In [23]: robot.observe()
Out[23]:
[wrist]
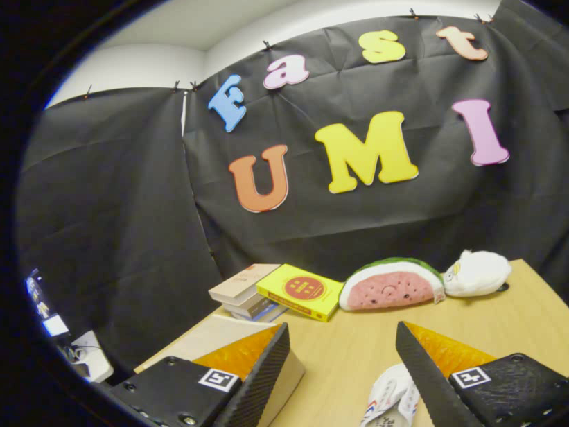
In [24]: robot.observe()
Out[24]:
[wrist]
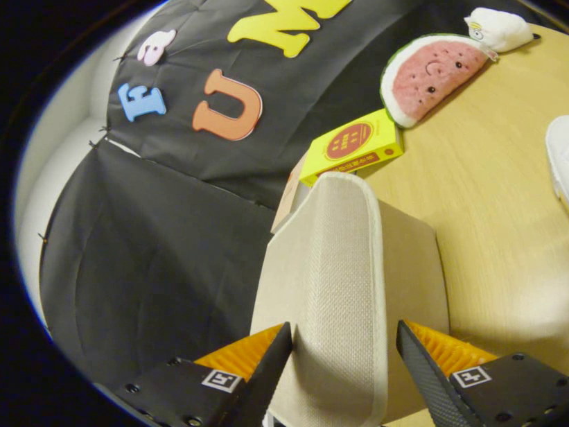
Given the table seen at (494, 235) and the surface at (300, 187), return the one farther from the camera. The surface at (300, 187)
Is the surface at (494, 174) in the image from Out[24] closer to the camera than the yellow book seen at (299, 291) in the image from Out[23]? Yes
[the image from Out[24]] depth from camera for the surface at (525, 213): About 12.5 centimetres
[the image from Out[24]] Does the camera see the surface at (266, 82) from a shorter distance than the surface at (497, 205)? No
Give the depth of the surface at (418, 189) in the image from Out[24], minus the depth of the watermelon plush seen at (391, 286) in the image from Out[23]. -18.6 centimetres
